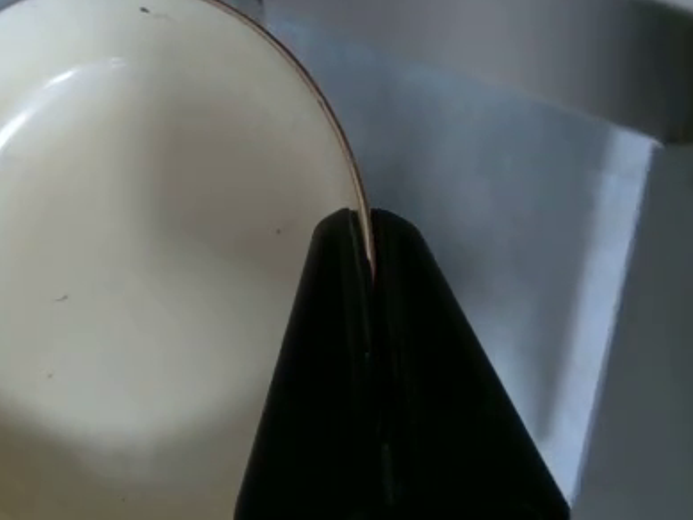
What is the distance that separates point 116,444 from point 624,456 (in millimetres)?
466

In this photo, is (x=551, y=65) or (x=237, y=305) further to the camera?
(x=551, y=65)

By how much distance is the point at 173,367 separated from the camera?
6.34 inches

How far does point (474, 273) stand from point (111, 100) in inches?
23.11

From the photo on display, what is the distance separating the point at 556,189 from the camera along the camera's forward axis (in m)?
0.67

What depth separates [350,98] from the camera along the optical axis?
0.66m

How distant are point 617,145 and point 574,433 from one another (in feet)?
1.18

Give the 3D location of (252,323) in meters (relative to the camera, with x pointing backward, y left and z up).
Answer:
(-0.156, 0.026, -0.017)

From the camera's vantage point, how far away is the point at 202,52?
5.73 inches

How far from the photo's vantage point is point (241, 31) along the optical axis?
135 millimetres

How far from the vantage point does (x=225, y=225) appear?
158 mm

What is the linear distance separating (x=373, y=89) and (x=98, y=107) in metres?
0.53

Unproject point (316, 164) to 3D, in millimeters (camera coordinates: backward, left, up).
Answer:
(-143, 8, 24)

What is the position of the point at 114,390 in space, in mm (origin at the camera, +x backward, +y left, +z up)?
(-163, 66, -37)

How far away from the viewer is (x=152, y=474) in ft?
0.51

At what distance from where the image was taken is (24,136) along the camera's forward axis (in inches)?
6.45

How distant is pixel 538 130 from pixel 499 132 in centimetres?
4.3

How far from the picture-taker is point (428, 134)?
66.4 cm

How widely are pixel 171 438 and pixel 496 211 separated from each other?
0.58 m

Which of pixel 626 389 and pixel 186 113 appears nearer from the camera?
pixel 186 113

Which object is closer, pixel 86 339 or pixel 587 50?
pixel 86 339
